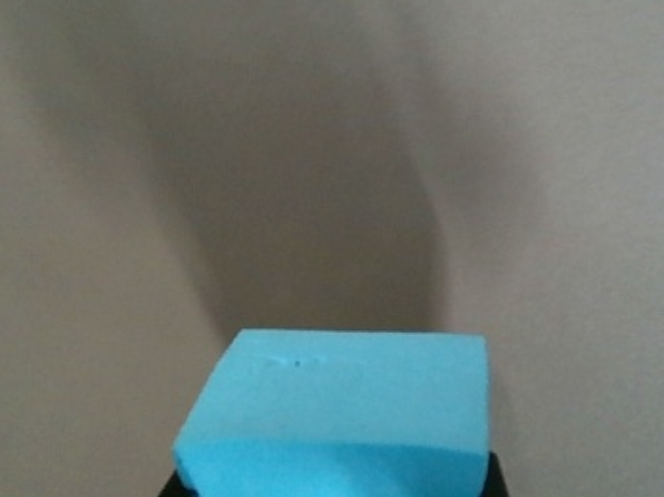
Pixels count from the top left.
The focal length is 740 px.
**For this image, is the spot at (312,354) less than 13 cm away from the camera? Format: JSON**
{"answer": false}

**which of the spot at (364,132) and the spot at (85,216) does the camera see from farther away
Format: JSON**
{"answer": "spot at (85,216)"}

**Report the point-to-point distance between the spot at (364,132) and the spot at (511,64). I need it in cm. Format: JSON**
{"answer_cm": 4.6}

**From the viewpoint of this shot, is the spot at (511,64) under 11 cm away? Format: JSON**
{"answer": false}

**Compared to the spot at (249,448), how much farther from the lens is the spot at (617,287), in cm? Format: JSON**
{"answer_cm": 7.0}

